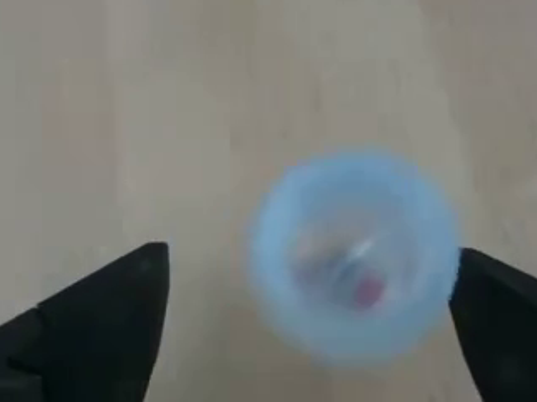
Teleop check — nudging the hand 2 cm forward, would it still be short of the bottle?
Yes.

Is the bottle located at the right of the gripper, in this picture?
Yes.

